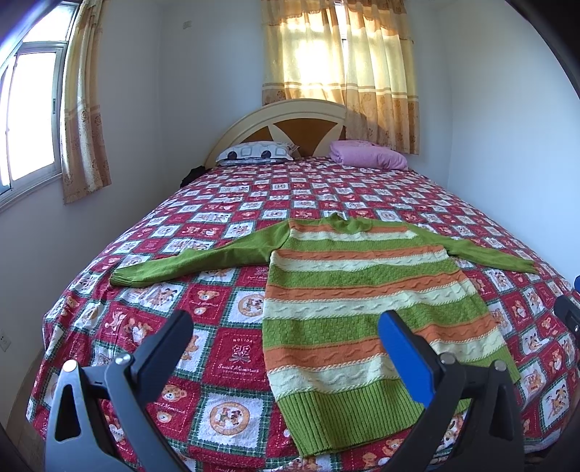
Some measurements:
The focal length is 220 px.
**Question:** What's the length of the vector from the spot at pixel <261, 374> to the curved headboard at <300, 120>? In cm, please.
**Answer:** 196.1

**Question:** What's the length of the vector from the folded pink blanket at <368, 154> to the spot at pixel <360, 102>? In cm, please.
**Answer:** 66.9

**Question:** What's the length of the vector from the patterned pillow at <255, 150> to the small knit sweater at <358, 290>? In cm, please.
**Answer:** 149.5

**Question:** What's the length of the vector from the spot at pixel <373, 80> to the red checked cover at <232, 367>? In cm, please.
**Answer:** 221.0

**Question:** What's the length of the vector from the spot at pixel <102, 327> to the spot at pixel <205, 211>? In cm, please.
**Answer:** 54.4

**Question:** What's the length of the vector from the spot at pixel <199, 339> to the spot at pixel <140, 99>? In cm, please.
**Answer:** 213.7

